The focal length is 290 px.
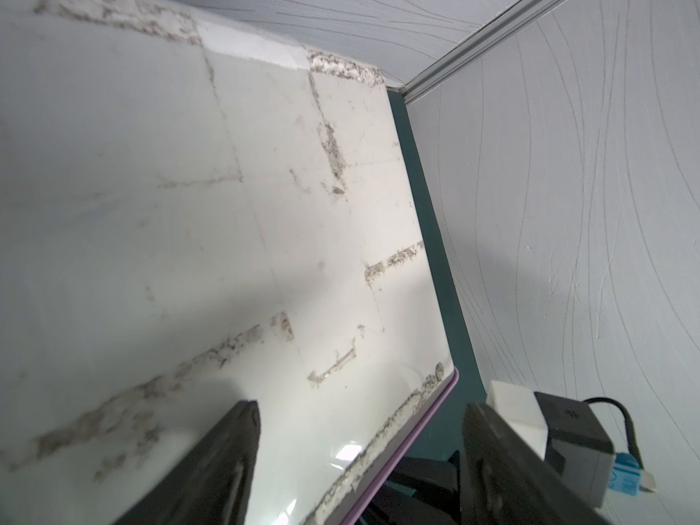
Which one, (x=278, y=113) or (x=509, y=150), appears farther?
(x=509, y=150)

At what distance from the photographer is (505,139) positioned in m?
0.56

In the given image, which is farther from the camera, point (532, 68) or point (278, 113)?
point (532, 68)

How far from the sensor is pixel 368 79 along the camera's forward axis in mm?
174

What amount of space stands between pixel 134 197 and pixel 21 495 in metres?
0.07

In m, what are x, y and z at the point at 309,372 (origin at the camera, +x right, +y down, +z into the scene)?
(-0.016, 0.042, 0.122)

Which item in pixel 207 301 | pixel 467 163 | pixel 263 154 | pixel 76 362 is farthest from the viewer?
pixel 467 163

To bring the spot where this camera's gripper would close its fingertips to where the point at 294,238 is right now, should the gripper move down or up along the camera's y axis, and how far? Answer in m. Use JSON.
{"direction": "up", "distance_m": 0.058}

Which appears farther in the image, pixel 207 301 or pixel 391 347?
pixel 391 347

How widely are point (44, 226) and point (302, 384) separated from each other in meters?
0.09

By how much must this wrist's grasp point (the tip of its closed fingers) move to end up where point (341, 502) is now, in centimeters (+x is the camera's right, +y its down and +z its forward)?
(-0.7, 4.4, 2.7)

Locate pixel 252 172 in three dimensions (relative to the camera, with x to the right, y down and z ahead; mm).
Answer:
(-38, -33, 117)

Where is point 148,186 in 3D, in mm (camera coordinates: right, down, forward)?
(-63, -22, 94)

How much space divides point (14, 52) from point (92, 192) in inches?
1.42

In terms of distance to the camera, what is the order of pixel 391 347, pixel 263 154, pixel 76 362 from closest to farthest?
pixel 76 362
pixel 263 154
pixel 391 347

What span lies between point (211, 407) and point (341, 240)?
8.1 centimetres

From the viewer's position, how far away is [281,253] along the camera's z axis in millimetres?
121

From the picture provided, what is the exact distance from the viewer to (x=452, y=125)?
0.63 meters

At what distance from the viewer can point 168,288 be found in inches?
3.69

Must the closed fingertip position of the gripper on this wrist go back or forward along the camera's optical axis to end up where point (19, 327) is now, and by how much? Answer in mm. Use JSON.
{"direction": "back", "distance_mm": 23}

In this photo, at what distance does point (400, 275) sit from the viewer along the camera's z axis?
169 millimetres

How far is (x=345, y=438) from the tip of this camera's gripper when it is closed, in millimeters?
40

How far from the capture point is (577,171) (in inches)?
19.57

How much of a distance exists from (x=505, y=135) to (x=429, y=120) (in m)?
0.17

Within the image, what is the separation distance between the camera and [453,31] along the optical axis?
0.49 metres

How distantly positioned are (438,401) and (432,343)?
0.103 ft

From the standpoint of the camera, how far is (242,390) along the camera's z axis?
10.4 cm
